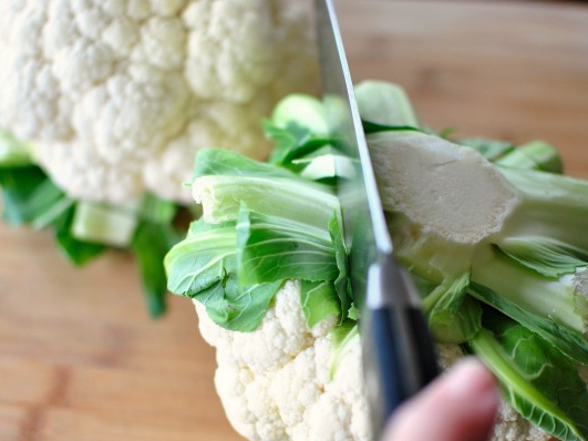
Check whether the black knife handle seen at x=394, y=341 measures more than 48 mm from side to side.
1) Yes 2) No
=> 2)
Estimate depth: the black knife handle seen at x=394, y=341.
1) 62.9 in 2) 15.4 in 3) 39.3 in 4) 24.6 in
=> 2)
